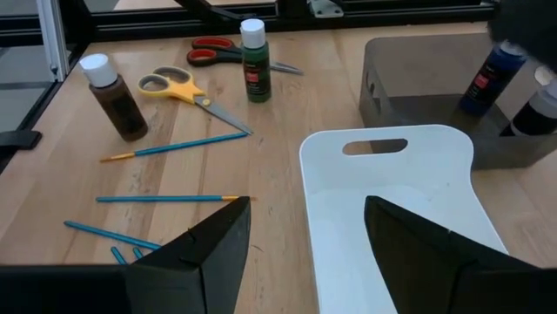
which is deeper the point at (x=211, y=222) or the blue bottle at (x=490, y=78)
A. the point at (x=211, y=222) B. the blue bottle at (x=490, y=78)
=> B. the blue bottle at (x=490, y=78)
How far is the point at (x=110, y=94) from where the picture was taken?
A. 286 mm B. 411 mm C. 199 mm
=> A. 286 mm
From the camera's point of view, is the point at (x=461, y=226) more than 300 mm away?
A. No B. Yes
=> A. No
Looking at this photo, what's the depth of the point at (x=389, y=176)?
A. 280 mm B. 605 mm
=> A. 280 mm
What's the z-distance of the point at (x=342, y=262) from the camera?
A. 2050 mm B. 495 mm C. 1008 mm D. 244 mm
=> D. 244 mm
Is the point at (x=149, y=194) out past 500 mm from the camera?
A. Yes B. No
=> B. No
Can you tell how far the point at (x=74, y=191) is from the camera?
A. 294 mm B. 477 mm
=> A. 294 mm
